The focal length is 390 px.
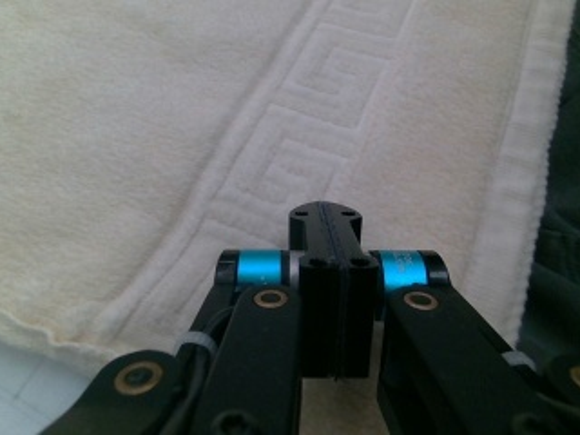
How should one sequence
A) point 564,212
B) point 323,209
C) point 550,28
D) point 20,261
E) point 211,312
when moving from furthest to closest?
point 564,212 > point 550,28 > point 20,261 > point 323,209 > point 211,312

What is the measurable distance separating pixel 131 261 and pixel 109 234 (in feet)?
0.042

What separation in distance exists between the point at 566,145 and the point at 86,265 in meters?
0.254

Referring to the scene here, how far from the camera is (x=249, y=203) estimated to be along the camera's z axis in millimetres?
130

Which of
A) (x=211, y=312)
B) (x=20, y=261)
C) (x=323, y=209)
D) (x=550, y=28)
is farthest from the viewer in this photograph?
(x=550, y=28)

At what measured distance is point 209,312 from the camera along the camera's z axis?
7.6cm

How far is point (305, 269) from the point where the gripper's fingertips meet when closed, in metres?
0.037

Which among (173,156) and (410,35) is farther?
(410,35)

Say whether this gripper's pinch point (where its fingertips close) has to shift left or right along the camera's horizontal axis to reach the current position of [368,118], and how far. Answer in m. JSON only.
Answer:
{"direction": "right", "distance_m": 0.021}

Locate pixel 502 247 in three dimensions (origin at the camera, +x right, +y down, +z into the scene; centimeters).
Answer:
(6.4, 0.9, 11.8)

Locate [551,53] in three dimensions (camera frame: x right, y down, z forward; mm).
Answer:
(102, -64, 154)

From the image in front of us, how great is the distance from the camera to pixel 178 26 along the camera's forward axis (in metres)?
0.169

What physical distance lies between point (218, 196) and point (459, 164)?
3.20 inches

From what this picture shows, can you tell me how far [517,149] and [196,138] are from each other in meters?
0.111

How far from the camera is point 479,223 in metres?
0.121

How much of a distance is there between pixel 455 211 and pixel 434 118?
39 millimetres

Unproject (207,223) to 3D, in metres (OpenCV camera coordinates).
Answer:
(-0.027, 0.002, 0.126)

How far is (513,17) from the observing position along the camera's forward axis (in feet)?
0.558

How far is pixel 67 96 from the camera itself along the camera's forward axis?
151 mm

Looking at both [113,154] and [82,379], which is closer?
[82,379]

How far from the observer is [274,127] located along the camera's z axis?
14.4 centimetres

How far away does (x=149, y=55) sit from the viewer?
0.161 m

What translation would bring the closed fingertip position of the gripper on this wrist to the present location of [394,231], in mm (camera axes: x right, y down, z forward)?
(25, -3, 8)

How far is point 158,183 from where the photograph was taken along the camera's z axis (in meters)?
0.133

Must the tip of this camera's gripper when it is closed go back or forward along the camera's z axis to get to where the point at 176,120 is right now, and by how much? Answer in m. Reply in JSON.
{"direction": "forward", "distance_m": 0.032}

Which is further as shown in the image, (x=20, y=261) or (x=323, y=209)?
(x=20, y=261)

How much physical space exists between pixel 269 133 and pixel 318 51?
0.047 meters
